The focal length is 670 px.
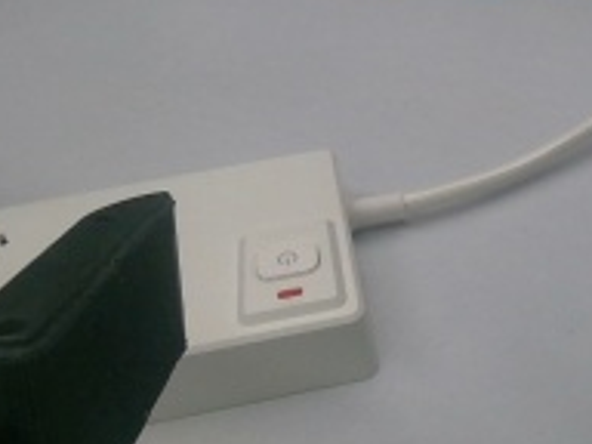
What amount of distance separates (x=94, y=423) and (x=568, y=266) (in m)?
0.17

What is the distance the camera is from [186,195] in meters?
0.23

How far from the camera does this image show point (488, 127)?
0.912 feet

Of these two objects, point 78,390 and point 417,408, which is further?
point 417,408

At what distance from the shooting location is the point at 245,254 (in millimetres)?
201

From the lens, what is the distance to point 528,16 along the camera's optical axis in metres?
0.36

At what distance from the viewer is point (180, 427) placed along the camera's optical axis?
190mm

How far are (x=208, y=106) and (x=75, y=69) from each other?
0.362 feet

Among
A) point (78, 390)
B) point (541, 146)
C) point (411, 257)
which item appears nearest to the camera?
point (78, 390)

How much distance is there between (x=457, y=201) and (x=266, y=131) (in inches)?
4.16

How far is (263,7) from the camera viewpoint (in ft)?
1.43

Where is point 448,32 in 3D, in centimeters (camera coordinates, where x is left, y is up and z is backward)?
(-8.5, 10.5, -35.9)

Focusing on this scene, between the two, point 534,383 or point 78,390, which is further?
point 534,383

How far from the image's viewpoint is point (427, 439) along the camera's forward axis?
17.2 cm

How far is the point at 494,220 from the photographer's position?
232mm

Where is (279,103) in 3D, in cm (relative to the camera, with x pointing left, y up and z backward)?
(0.7, 5.8, -32.7)

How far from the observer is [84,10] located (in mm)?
483

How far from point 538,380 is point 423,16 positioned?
0.26 metres

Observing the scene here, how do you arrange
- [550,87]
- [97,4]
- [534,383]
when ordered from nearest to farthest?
[534,383] → [550,87] → [97,4]

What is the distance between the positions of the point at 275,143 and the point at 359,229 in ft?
0.25

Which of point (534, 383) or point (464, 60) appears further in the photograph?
point (464, 60)

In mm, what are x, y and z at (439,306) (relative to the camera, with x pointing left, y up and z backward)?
(-45, -26, -205)

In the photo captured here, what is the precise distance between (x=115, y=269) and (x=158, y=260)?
1.2cm
